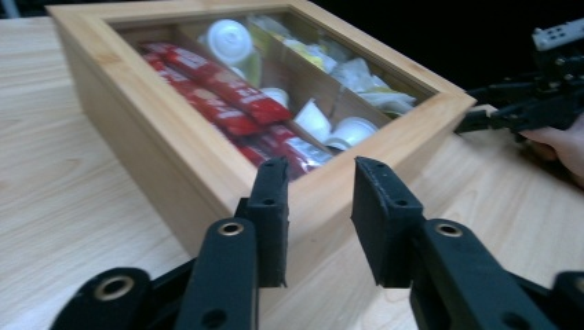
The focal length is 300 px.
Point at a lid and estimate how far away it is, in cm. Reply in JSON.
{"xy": [227, 37], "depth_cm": 25.3}
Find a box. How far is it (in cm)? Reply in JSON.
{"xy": [193, 175], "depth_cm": 13.3}
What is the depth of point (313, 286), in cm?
19.8
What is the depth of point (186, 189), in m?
0.147
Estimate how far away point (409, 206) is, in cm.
7.3
